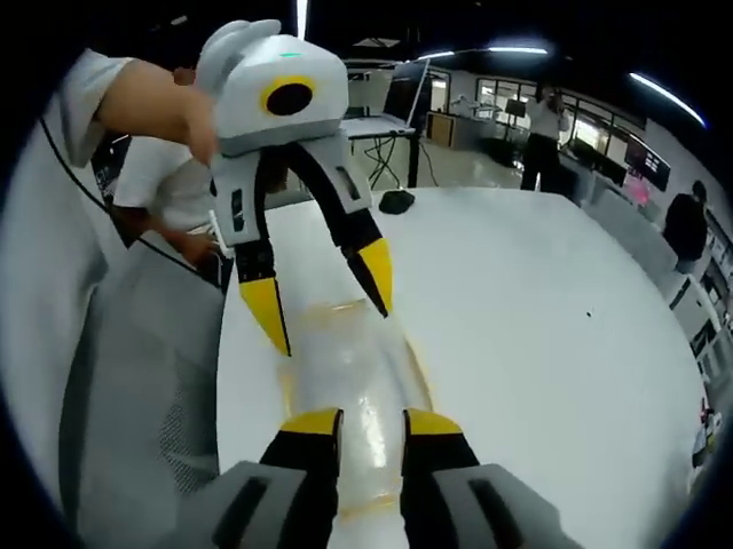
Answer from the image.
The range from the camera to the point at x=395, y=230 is 0.454 metres.
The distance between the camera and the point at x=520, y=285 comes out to 0.350 metres.
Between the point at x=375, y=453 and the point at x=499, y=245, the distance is 0.429 metres.
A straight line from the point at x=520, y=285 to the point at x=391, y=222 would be 0.277 metres long.
